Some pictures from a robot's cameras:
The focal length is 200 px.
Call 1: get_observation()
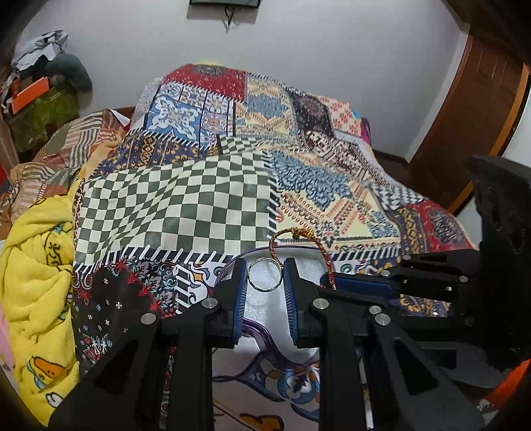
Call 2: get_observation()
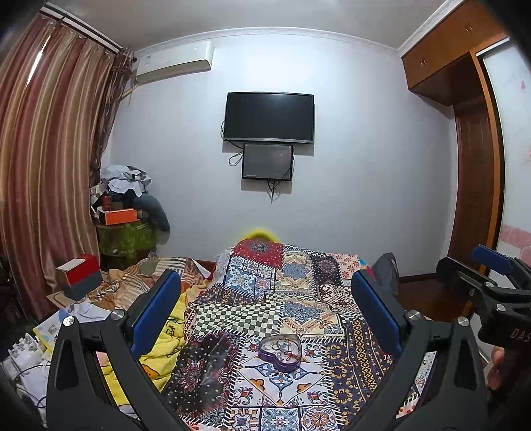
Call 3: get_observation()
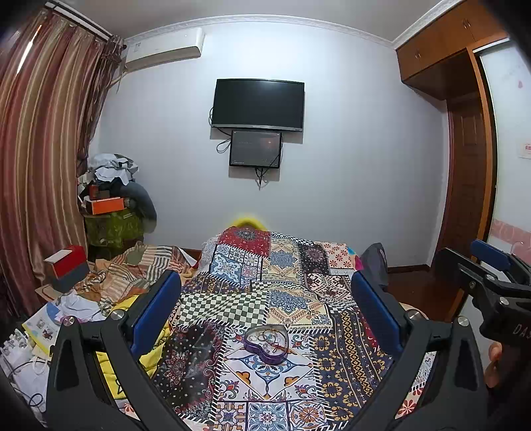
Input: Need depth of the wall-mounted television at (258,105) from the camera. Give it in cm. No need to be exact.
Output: 146
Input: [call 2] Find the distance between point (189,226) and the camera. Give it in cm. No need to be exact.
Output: 177
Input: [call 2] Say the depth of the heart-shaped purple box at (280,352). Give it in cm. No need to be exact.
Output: 38
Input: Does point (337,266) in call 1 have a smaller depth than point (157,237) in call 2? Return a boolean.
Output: true
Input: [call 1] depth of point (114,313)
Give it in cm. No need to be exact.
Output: 12
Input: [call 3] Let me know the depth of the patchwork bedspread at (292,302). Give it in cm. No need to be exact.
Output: 53
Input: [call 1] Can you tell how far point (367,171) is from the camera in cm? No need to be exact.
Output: 51
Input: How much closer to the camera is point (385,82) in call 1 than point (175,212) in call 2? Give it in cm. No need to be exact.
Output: 56
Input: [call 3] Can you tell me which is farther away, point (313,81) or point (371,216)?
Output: point (371,216)
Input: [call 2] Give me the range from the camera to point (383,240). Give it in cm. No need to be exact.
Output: 170
